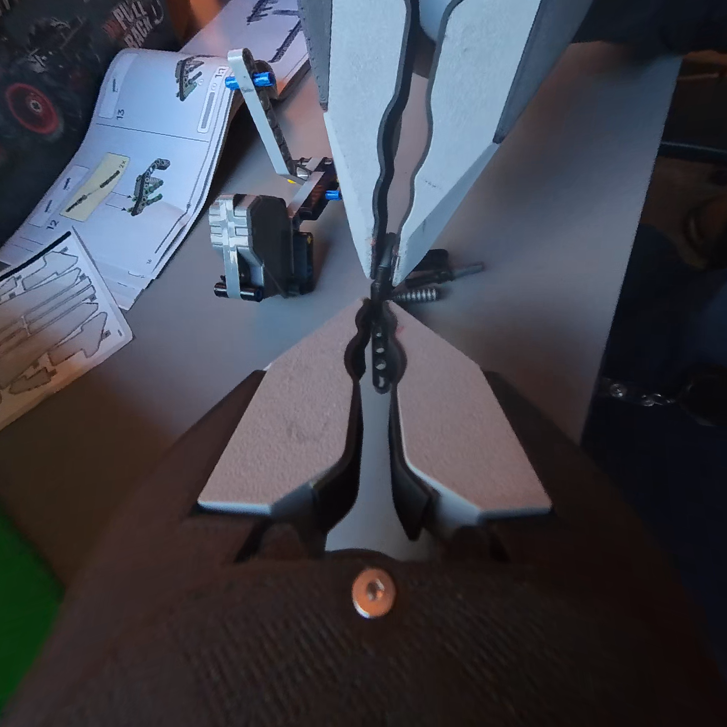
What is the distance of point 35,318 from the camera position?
0.733ft

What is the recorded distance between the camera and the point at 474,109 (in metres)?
0.11

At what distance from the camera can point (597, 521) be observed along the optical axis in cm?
6.3

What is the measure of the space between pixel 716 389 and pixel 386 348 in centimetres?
17.8

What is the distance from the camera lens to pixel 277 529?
6.3cm

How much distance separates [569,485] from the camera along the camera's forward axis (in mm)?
68

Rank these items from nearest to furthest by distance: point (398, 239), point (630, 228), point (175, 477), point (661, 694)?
point (661, 694)
point (175, 477)
point (398, 239)
point (630, 228)

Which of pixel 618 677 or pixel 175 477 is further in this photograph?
pixel 175 477

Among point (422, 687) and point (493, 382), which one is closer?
point (422, 687)

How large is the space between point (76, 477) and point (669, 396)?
1.036 feet

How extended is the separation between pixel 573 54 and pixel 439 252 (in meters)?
0.20

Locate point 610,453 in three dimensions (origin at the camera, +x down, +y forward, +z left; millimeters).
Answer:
(56, 235, -161)

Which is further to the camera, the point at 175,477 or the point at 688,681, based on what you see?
the point at 175,477

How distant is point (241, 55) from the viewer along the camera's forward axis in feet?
0.47

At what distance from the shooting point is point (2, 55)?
0.713ft

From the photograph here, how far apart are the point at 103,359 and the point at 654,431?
317mm

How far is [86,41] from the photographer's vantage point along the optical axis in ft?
0.82

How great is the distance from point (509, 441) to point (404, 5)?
0.13m

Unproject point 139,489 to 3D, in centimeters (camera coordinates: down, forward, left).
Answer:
(2.2, 7.1, 4.0)

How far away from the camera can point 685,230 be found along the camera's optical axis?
35.71 inches

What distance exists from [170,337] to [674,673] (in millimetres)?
219

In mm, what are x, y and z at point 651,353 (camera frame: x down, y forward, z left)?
(-8, 227, -186)

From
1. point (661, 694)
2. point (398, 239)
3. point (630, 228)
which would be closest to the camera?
point (661, 694)
